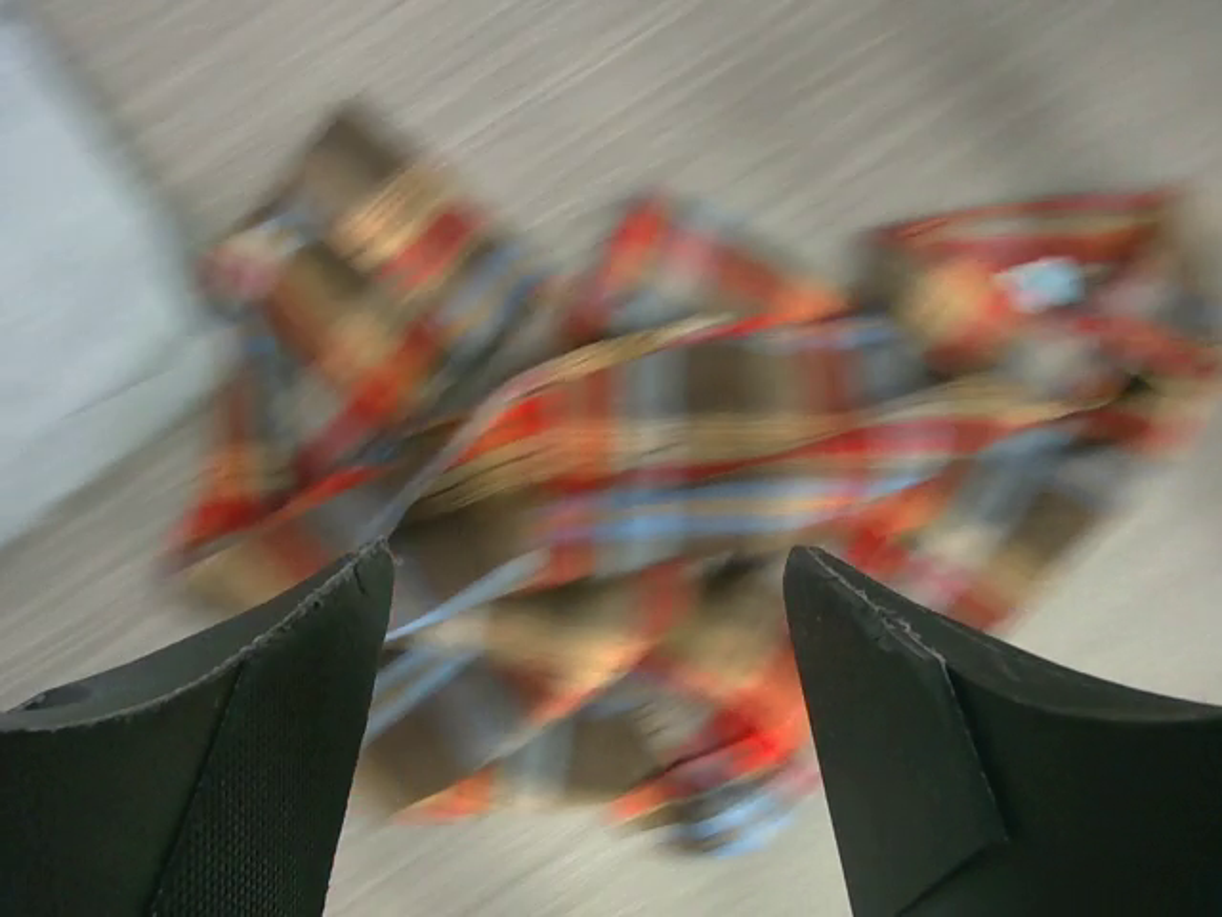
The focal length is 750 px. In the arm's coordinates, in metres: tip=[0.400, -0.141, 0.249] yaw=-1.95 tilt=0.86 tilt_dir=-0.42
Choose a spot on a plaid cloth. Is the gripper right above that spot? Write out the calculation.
Plaid cloth: pixel (587, 457)
Where the gripper would land: (579, 496)
Error right in the image ≈ 0.003 m
Error up in the image ≈ 0.016 m
Image right, in the arm's axes = (cos(yaw), sin(yaw)) = (cos(-1.95), sin(-1.95)) = (-0.370, -0.929)
Image up, in the arm's axes = (-sin(yaw), cos(yaw)) = (0.929, -0.370)
Move = error right · image right + error up · image up = 0.003 · (-0.370, -0.929) + 0.016 · (0.929, -0.370) = (0.014, -0.009) m
Goal = tip + move = (0.400, -0.141) + (0.014, -0.009) = (0.414, -0.150) m
Distance to move = √(0.014² + (-0.009)²) = 0.017 m
Lined up (within 0.02 m)? 0.017 < 0.02, so yes
